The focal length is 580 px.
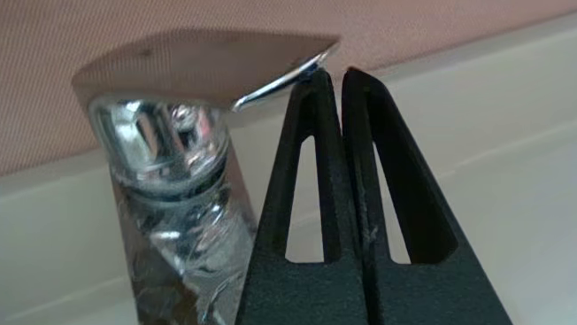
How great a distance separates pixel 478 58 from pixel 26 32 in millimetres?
225

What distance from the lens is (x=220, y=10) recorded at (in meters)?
0.255

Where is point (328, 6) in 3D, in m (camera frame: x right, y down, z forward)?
(0.019, -0.076, 0.273)

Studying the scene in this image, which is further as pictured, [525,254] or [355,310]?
[525,254]

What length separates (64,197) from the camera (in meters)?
0.280

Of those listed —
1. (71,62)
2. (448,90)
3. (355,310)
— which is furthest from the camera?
(448,90)

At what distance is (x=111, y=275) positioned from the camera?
1.068 feet

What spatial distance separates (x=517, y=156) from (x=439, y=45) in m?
0.091

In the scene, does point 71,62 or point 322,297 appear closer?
point 322,297

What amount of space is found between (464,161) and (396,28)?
0.102 meters

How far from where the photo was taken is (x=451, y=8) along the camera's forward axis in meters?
0.302

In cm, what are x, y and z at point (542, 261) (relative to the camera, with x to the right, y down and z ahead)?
(13.3, 5.1, 30.6)

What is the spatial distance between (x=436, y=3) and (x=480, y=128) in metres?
0.084

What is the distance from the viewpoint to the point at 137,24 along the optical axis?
0.245 m

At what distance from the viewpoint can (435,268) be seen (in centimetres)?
8.2

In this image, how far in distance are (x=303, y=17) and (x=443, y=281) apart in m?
0.211

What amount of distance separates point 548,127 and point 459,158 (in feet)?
0.206

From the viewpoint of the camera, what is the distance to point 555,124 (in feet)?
1.184

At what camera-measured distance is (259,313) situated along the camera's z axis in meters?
0.077

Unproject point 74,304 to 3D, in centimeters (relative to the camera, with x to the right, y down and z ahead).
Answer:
(-11.8, 7.7, 32.2)

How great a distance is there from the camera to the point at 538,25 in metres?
0.328

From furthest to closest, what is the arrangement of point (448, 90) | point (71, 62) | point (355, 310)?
point (448, 90)
point (71, 62)
point (355, 310)

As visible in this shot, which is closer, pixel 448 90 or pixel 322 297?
pixel 322 297
